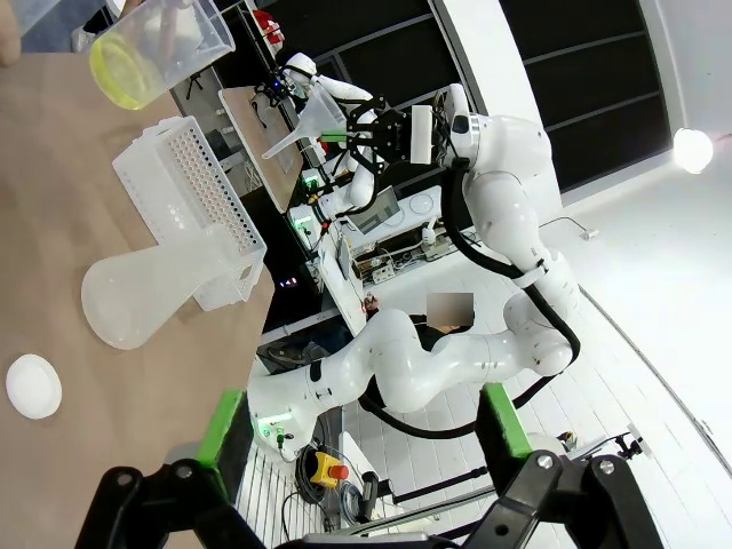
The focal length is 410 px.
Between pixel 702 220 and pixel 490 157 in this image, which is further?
pixel 702 220

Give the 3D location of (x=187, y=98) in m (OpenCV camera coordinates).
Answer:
(-1.613, -1.668, 3.280)

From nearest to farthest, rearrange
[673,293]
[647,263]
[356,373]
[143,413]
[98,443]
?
[98,443] < [143,413] < [356,373] < [673,293] < [647,263]

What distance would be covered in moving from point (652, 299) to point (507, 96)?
2.74 m

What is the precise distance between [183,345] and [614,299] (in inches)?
146.63

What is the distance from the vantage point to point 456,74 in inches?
176.85

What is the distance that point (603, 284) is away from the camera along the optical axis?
11.421 ft

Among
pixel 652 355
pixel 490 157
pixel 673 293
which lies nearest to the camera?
pixel 490 157

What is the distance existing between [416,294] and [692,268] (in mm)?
3004

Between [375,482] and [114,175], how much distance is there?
3.483 ft

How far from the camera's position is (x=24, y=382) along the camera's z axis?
0.24 metres

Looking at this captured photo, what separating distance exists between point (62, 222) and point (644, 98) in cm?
638.7

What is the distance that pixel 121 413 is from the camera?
1.160 ft

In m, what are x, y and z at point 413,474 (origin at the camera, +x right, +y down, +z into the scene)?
(0.358, 1.391, 2.762)

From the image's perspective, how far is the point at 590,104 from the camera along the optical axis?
444.3 centimetres

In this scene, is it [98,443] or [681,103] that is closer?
[98,443]

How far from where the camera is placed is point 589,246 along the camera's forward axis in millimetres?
4007

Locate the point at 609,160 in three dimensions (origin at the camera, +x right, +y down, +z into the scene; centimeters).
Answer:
(336.0, -166.2, 481.3)

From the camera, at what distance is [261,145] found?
1.82 metres

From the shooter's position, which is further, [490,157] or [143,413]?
[490,157]

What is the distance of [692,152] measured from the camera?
7.712 ft

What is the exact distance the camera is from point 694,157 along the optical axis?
2341 millimetres

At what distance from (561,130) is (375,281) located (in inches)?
120.89
